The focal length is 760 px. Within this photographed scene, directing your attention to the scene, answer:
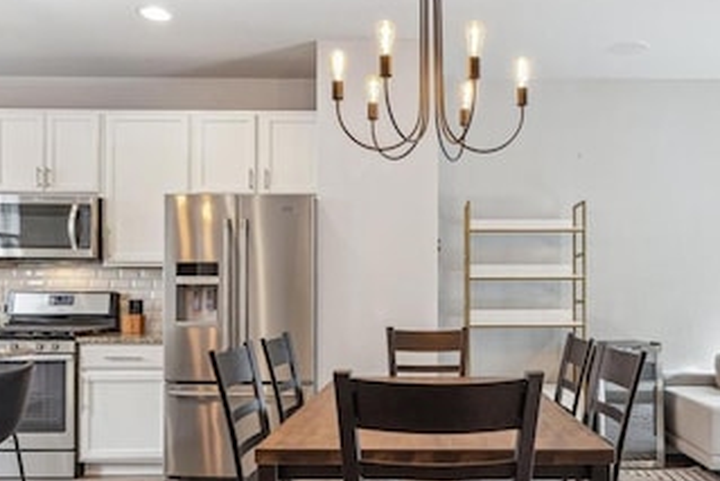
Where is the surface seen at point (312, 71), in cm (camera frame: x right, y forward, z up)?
(-31, 544, 115)

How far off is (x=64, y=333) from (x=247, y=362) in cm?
284

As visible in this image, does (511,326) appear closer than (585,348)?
No

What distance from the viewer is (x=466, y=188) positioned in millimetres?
5501

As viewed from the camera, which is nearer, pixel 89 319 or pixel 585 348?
pixel 585 348

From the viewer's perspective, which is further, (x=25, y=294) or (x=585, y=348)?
(x=25, y=294)

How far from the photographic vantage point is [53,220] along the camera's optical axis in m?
5.17

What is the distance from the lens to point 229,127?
5.19 m

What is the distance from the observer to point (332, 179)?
4831 millimetres

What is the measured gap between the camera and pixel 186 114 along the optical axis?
525 centimetres

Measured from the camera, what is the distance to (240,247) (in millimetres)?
4622

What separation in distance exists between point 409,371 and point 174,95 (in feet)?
9.70

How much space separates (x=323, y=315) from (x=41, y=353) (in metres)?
1.77

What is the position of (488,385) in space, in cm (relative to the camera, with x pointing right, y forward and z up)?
(26, 147, -29)

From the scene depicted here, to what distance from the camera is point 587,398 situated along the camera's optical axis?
2.62 m

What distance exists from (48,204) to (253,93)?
1576 mm

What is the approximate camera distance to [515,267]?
16.7ft

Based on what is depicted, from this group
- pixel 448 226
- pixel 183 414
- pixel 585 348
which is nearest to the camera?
pixel 585 348

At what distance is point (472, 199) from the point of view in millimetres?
5492

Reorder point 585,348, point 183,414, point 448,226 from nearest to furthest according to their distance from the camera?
point 585,348 → point 183,414 → point 448,226

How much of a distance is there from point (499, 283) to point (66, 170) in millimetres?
3007

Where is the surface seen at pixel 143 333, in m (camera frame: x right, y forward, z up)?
(-1.48, 5.38, -0.65)

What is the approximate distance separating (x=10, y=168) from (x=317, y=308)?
89.5 inches
